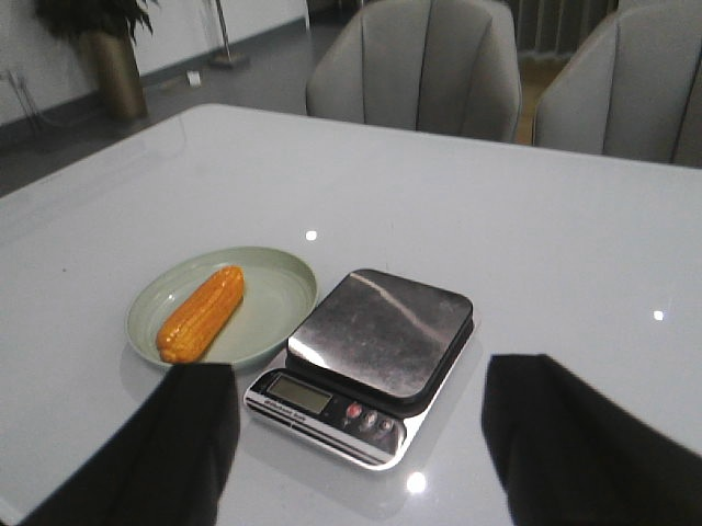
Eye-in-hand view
From the camera, how far is the point at [495, 133]?
[A] 43.4 in
[B] 22.3 in
[C] 84.5 in
Answer: [A]
What is the Euclidean distance between the point at [495, 133] and the point at [193, 346]?
[A] 32.1 in
[B] 63.2 in
[C] 22.8 in
[D] 45.0 in
Answer: [A]
Guess how far the point at [667, 45] is from the lens.
[A] 68.6 in
[B] 39.4 in
Answer: [B]
Work out how much farther the point at [193, 346] lies from the camera than the point at [86, 482] does.
[A] 10.5 in
[B] 16.8 in
Answer: [B]
Which is further off, the point at [173, 283] or the point at [542, 187]?
[A] the point at [173, 283]
[B] the point at [542, 187]
Answer: [B]
